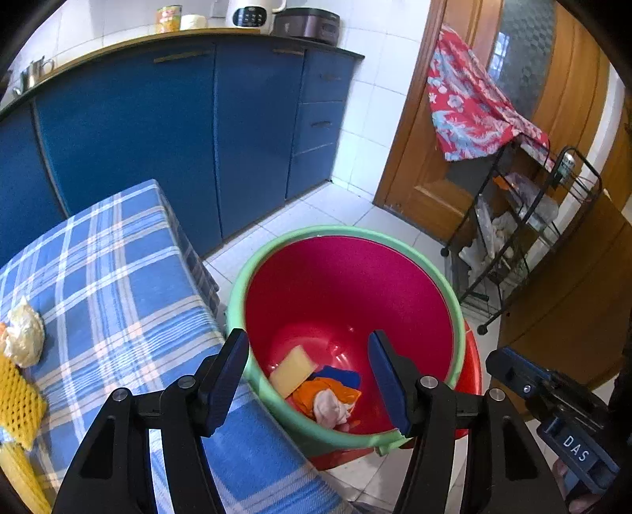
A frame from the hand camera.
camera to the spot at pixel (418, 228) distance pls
122.8 centimetres

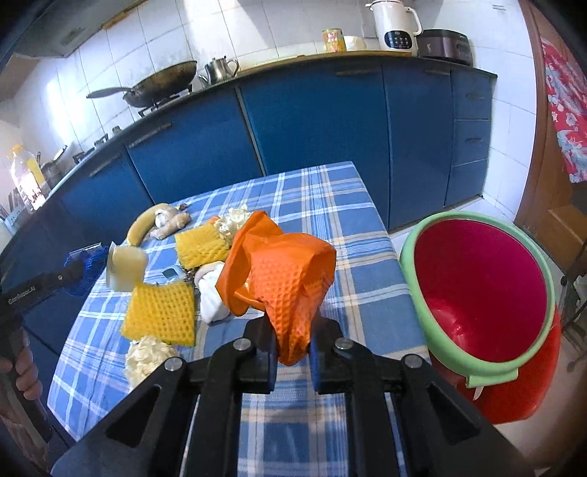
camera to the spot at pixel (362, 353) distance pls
7.0 centimetres

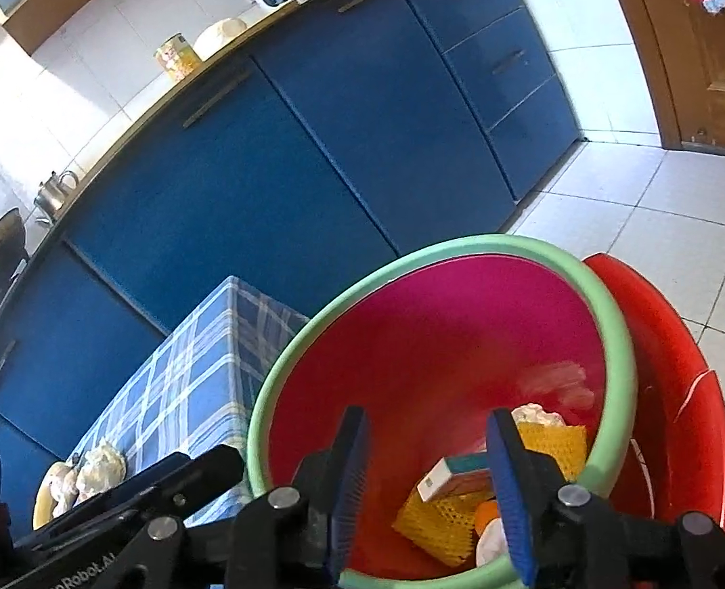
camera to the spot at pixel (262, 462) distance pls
25.0 centimetres

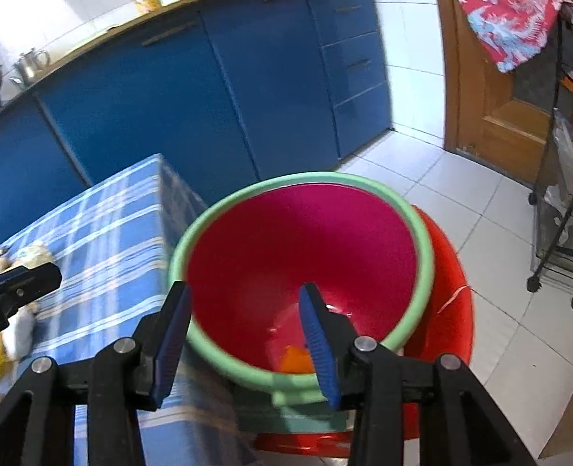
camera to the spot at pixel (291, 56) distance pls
81.3 centimetres

